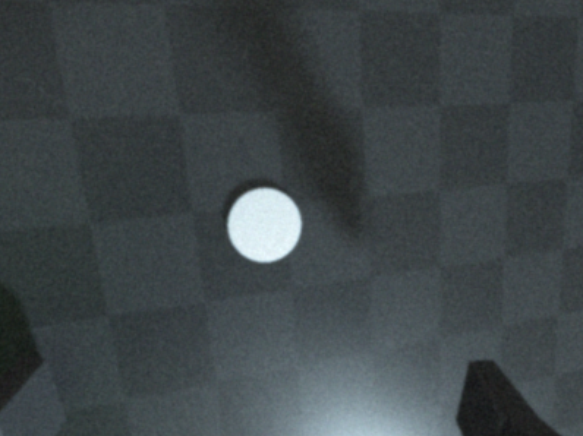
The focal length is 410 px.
The arm brings its fingertips to pixel (24, 148) by translating the gripper two inches to the left, two inches up and one inch forward.
According to the wrist camera, pixel (488, 15) sits relative to the claw's center line at three inches up.
In the wrist camera frame, the gripper points at the coin located at (264, 224) by going up.
The forward offset of the coin located at (264, 224) from the gripper's fingertips along the tool axis is one inch.
